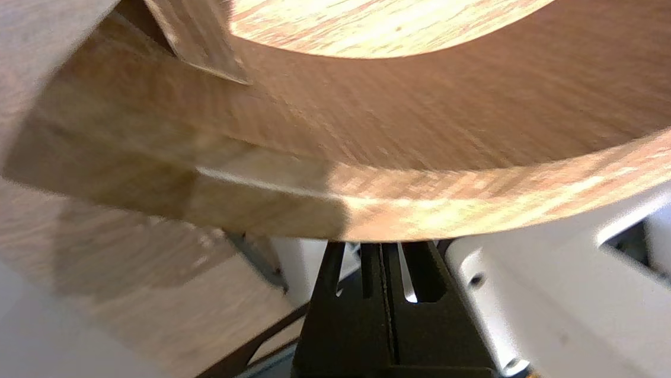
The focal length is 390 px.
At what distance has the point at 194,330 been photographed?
952 millimetres

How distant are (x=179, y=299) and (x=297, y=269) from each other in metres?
0.456

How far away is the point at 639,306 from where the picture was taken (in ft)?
0.581

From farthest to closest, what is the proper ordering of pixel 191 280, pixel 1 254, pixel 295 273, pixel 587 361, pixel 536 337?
pixel 191 280, pixel 1 254, pixel 295 273, pixel 536 337, pixel 587 361

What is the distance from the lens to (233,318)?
0.967 metres

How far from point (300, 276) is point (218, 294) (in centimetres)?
41.6

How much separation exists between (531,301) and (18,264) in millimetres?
867

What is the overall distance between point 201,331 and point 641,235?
937 mm

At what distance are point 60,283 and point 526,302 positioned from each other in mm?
863

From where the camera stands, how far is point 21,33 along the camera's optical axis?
55.2cm

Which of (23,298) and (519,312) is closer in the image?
(519,312)

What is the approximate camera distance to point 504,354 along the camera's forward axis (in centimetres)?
29.3

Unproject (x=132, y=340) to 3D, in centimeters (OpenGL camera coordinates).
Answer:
(-47.9, -35.7, -90.3)

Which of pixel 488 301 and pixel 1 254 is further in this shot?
pixel 1 254

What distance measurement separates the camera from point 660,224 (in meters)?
0.255

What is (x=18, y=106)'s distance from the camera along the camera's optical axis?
59.5 centimetres

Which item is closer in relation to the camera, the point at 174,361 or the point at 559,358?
the point at 559,358

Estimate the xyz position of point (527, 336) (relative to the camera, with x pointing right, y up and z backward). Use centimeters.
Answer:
(13.1, -10.0, -25.6)

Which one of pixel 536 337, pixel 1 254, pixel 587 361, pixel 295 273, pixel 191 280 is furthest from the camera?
pixel 191 280

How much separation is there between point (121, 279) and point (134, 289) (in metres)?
0.038

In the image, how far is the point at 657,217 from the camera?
24.9 centimetres

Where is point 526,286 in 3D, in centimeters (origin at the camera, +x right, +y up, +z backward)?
(11.0, -5.7, -21.9)

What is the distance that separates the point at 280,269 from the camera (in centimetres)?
59.7
